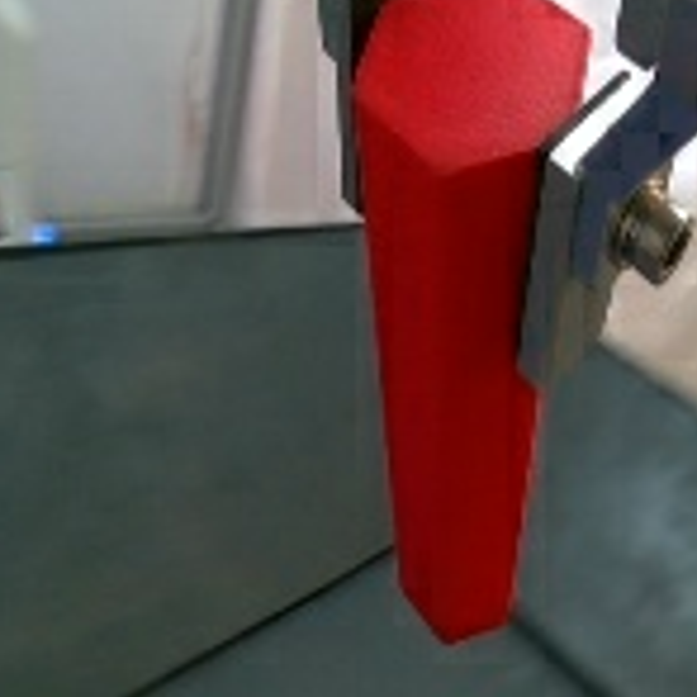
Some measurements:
The depth of pixel (234,59) is 40.6 inches.
The distance between the lens and pixel (154,376) is 19.6 inches.
The distance from the camera to pixel (267,187) minus the distance to pixel (528,661) comes out to 19.0 inches.
The depth of pixel (225,424) is 20.8 inches.
